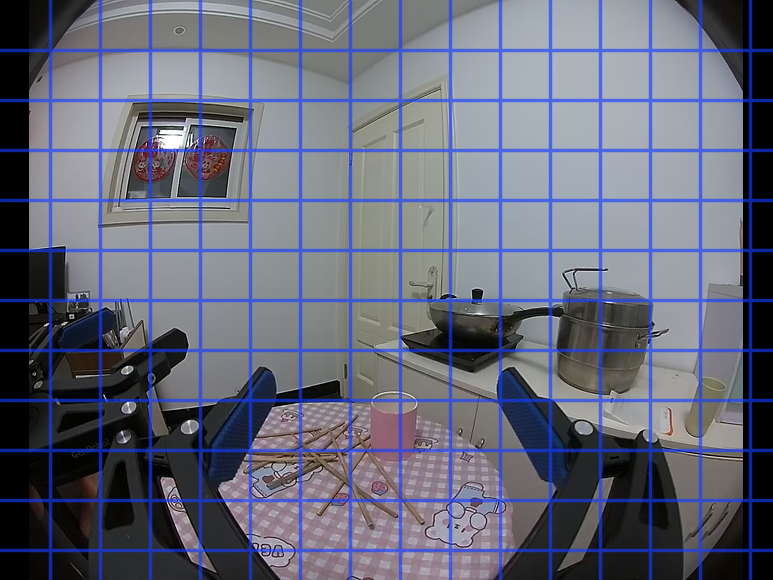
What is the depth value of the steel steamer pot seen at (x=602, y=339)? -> I'd estimate 0.48 metres.
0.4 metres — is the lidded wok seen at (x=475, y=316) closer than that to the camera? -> No
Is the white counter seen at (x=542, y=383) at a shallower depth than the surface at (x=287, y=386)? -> Yes
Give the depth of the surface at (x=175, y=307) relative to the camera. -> Around 1.29 metres.
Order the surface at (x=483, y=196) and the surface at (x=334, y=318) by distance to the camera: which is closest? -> The surface at (x=483, y=196) is nearer the lens.
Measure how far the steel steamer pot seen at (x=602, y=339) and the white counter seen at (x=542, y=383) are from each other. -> It comes to 0.19 metres.
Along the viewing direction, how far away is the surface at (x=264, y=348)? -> Looks like 1.68 metres.
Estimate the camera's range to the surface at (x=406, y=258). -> The surface at (x=406, y=258) sits about 1.46 metres away.
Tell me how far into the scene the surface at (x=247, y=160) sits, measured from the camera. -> Its depth is about 1.47 metres.
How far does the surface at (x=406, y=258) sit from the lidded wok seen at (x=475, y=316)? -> Roughly 0.78 metres in a straight line.
